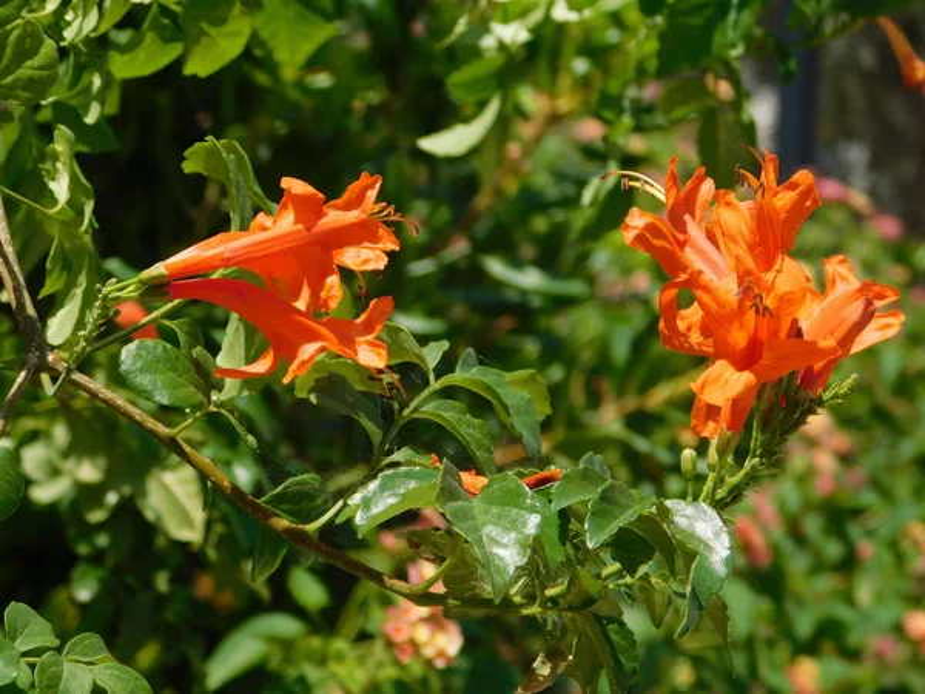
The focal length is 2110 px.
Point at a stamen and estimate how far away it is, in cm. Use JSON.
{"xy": [639, 182], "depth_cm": 47.4}
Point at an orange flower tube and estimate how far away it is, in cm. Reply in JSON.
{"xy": [299, 244], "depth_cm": 41.5}
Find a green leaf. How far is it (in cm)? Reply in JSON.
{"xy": [708, 554], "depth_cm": 38.7}
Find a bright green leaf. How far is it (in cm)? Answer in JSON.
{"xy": [162, 373], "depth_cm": 41.4}
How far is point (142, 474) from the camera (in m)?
0.565
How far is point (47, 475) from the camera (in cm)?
56.5
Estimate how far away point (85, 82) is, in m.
0.481
